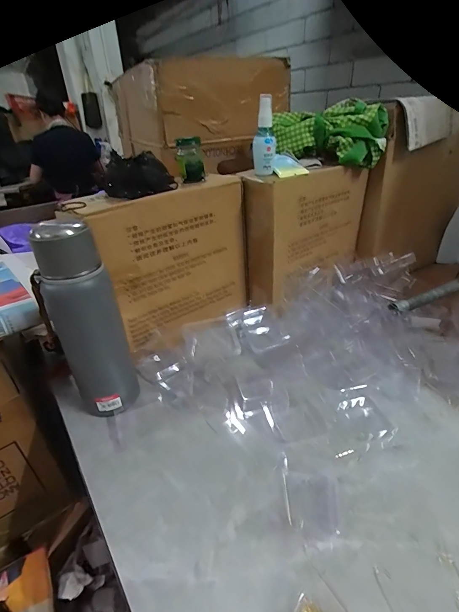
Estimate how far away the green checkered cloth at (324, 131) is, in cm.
64.1
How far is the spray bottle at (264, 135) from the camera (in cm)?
56.2
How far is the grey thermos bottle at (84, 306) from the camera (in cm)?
42.9
